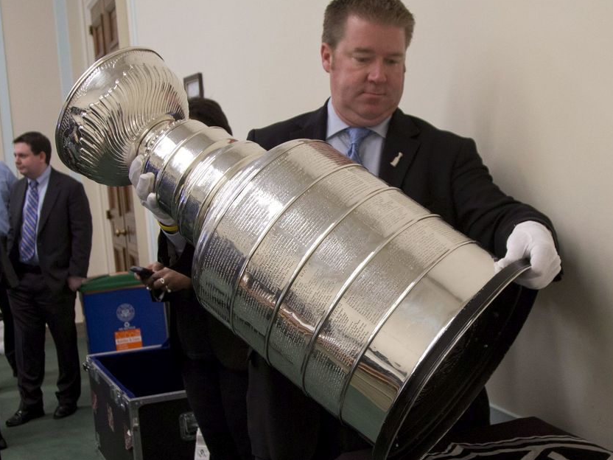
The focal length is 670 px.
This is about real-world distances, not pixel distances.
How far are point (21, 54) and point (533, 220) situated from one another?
16.3 ft

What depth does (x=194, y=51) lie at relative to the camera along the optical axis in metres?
2.97

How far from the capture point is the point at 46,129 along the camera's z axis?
17.1 feet

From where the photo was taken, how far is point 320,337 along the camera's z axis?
73 centimetres

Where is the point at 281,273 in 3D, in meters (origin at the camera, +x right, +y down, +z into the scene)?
(-0.03, 0.05, 0.76)

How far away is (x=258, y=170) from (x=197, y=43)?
2256 millimetres

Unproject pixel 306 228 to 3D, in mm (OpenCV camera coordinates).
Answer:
(0, -2, 765)

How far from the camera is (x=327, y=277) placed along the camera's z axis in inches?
28.8

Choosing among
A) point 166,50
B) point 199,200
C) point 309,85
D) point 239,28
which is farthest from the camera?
point 166,50

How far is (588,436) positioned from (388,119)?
0.65 meters

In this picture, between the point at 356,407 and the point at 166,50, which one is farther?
the point at 166,50

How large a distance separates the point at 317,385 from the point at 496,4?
820 mm

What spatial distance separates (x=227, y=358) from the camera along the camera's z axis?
5.12 feet

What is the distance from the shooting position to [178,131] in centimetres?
102

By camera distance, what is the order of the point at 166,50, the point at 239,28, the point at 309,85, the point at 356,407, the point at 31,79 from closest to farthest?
the point at 356,407 < the point at 309,85 < the point at 239,28 < the point at 166,50 < the point at 31,79

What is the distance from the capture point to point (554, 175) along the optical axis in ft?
3.75

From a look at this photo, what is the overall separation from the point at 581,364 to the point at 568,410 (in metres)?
0.10

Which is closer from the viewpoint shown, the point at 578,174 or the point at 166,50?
the point at 578,174

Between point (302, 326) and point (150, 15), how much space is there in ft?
10.1

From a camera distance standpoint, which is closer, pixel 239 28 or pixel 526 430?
pixel 526 430

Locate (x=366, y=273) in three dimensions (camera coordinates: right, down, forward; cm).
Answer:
(6, 5, 72)

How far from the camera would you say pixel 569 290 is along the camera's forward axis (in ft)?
3.69

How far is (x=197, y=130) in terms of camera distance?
1004 mm
